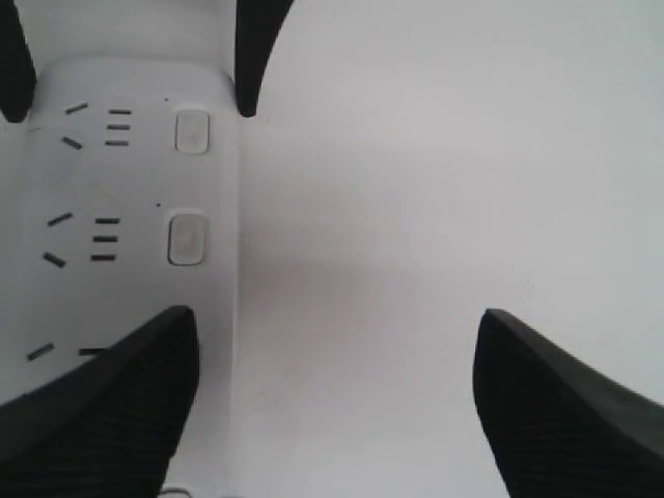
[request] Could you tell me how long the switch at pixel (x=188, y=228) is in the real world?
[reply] A ruler laid along the switch at pixel (x=188, y=228) would read about 18 millimetres.
